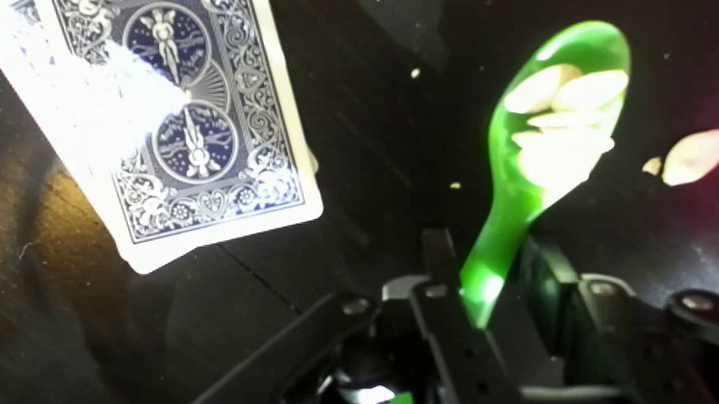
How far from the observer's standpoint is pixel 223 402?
0.304ft

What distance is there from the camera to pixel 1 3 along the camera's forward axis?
0.539ft

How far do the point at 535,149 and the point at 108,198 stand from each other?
12.6cm

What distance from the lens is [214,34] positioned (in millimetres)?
163

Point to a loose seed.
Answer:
(697, 156)

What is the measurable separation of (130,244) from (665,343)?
14.8 cm

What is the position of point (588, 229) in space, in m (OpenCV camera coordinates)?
(0.071, 0.009, 0.171)

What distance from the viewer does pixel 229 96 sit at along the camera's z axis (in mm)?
166

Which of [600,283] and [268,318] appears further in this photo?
[268,318]

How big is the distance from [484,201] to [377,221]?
33 mm

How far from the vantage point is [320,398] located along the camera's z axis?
101mm

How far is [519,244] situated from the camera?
6.26 inches

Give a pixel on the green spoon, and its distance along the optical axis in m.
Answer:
(508, 220), 0.155 m

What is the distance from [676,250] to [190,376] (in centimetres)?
16.0

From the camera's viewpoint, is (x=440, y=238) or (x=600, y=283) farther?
(x=440, y=238)

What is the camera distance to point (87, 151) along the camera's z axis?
0.563ft

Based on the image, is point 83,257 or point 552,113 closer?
point 552,113

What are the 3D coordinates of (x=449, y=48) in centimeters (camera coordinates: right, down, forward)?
(2.6, -4.4, 16.2)

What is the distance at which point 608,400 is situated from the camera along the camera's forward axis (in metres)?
0.092
